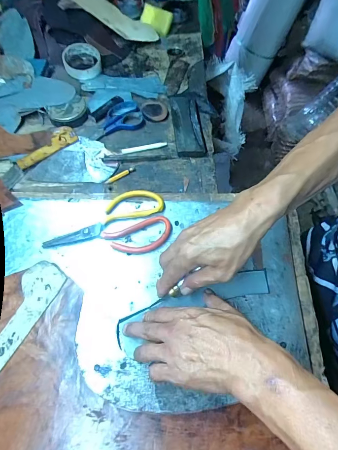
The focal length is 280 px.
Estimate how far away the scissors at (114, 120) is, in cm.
56.2
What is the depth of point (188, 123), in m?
0.55
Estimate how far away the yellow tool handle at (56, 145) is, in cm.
53.0
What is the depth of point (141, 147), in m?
0.54
